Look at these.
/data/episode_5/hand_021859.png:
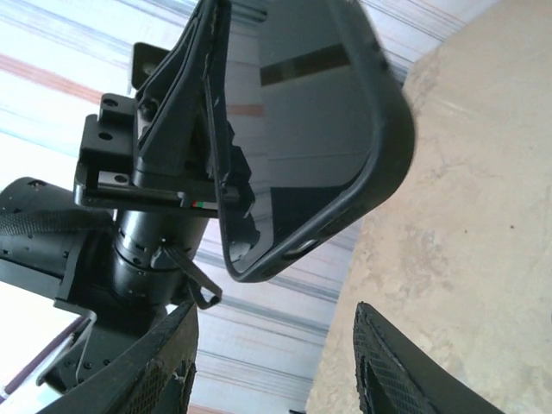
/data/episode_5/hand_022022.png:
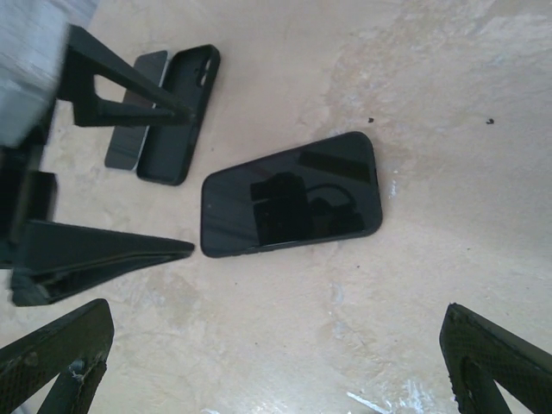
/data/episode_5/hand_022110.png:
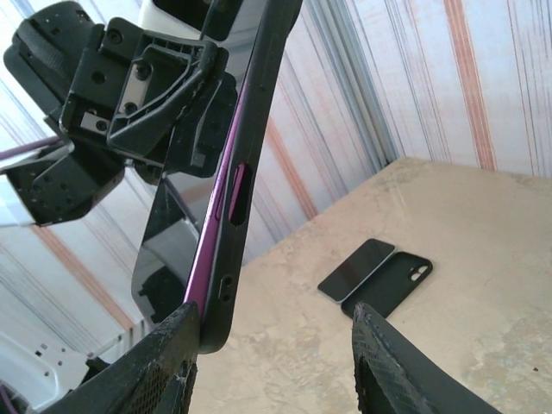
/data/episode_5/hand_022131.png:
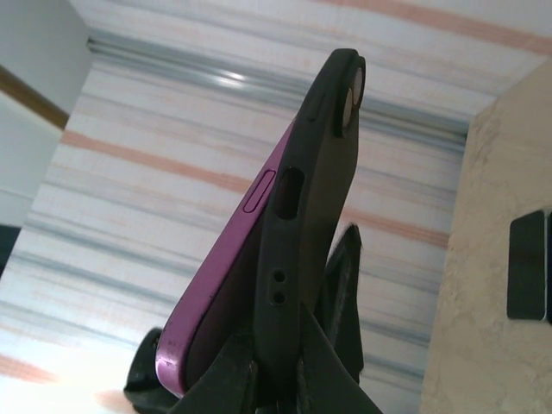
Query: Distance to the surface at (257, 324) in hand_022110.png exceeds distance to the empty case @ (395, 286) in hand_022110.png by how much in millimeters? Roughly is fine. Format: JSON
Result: {"estimate_mm": 83}
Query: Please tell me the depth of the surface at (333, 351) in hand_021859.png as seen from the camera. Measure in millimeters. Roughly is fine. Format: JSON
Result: {"estimate_mm": 600}
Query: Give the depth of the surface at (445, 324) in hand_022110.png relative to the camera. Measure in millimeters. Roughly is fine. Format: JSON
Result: {"estimate_mm": 437}
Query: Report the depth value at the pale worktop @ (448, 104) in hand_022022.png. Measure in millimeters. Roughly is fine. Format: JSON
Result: {"estimate_mm": 214}
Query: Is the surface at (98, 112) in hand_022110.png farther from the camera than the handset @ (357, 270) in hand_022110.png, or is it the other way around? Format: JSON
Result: {"estimate": "handset @ (357, 270) in hand_022110.png"}
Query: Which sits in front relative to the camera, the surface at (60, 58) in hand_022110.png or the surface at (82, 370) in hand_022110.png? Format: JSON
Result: {"estimate": "surface at (60, 58) in hand_022110.png"}
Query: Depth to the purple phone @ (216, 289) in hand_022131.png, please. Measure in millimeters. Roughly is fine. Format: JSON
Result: {"estimate_mm": 90}
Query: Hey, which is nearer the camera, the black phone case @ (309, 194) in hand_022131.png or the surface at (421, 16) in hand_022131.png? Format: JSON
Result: {"estimate": "black phone case @ (309, 194) in hand_022131.png"}
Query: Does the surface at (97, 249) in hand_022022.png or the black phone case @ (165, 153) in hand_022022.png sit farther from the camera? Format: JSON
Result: {"estimate": "black phone case @ (165, 153) in hand_022022.png"}
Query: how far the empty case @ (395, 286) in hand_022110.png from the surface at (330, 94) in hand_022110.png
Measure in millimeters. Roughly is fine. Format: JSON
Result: {"estimate_mm": 511}
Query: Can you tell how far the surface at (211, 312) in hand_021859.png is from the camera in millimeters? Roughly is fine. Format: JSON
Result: {"estimate_mm": 674}
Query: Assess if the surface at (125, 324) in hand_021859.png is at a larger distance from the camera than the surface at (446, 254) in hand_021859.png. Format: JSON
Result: {"estimate": false}
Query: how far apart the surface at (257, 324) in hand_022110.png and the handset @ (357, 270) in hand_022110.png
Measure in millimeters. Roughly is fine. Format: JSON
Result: {"estimate_mm": 201}
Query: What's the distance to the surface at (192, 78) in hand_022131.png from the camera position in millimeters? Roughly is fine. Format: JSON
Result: {"estimate_mm": 848}
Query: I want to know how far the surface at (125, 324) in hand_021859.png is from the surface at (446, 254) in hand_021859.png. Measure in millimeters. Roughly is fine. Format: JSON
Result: {"estimate_mm": 355}
